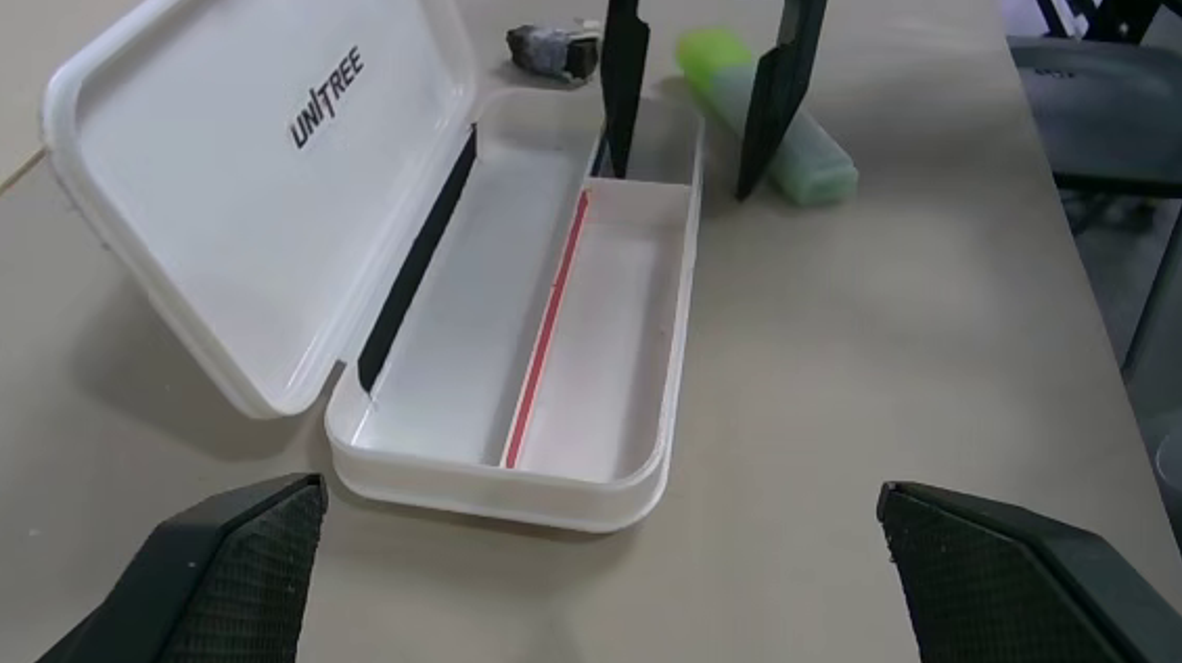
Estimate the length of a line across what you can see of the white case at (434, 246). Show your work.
Real span ≈ 14.7 cm
Edge pixels: (99, 39), (676, 395)
Apparent span = sqrt((676 - 99)^2 + (395 - 39)^2) = 678 px
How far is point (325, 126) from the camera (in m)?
0.234
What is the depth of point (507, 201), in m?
0.291
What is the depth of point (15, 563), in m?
0.206
